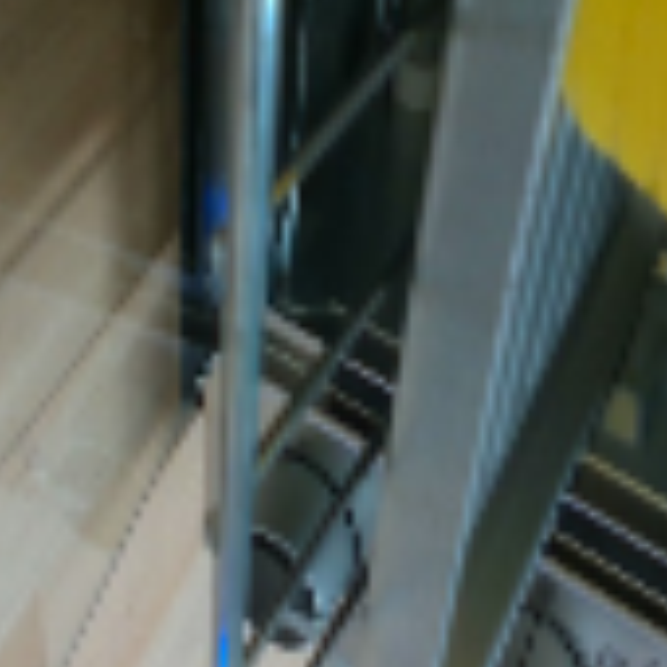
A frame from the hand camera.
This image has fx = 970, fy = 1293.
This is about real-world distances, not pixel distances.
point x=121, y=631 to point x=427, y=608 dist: 21cm
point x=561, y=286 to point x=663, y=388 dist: 7cm
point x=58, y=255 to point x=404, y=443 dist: 13cm
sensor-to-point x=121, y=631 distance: 33cm
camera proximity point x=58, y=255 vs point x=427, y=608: Point x=427, y=608
